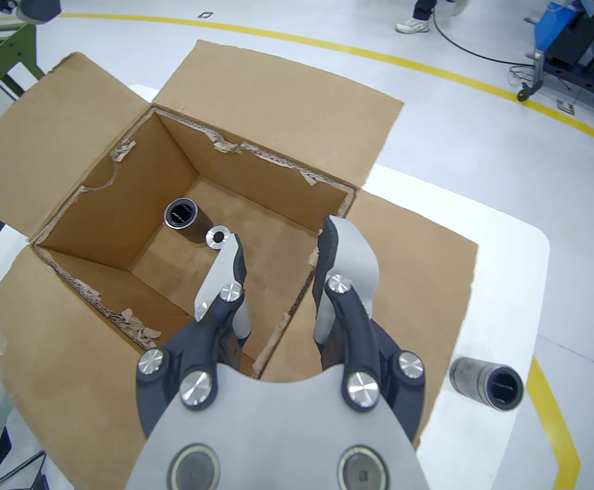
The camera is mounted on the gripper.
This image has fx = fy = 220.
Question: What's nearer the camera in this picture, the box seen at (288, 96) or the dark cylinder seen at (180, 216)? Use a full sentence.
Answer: Between the box seen at (288, 96) and the dark cylinder seen at (180, 216), the one more in the foreground is the box.

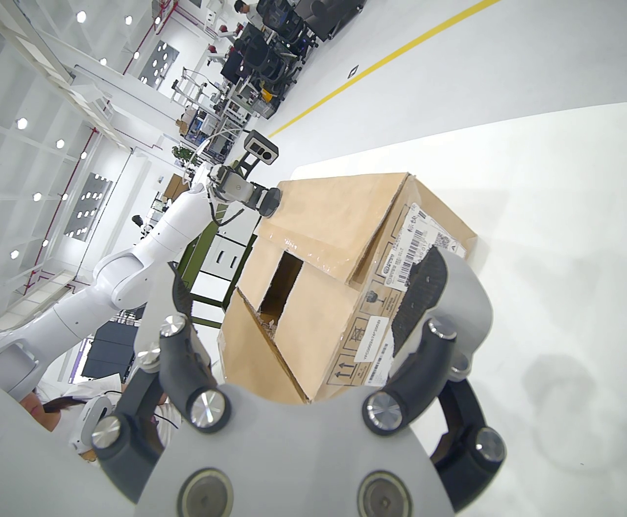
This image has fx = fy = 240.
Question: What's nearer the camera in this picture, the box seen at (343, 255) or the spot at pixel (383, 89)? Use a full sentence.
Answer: Between the box seen at (343, 255) and the spot at pixel (383, 89), the one more in the foreground is the box seen at (343, 255).

